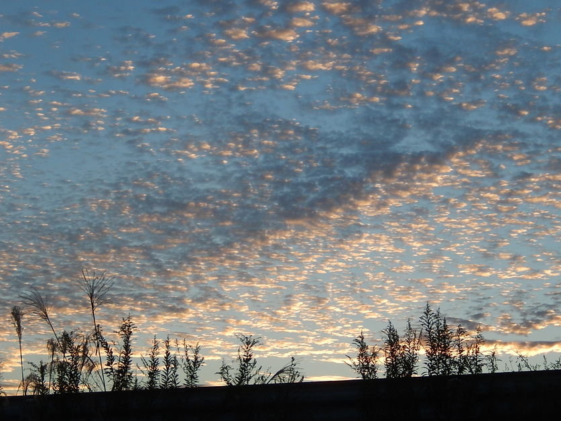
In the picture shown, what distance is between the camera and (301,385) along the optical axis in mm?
7298

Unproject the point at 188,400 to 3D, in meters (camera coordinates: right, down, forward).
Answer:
(-0.91, 1.87, 7.21)

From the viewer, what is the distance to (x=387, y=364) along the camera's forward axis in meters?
7.57

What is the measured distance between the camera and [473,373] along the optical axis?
734 centimetres

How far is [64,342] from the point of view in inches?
323

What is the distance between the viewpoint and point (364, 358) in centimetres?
762

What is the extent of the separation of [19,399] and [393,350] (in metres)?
3.93

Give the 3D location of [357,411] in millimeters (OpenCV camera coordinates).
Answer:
(754, 1970, 7127)

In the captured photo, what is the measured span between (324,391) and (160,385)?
1662 millimetres

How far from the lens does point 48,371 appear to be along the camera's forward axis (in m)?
8.07

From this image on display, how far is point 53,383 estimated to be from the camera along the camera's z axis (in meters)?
7.86

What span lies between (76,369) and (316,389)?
263 cm

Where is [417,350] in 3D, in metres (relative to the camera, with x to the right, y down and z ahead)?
(1.45, 1.48, 7.71)

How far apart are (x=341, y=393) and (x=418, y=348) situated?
1035mm

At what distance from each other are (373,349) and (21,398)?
3714 mm

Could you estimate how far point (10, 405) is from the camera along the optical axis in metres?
7.63

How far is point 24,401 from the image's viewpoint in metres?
7.56
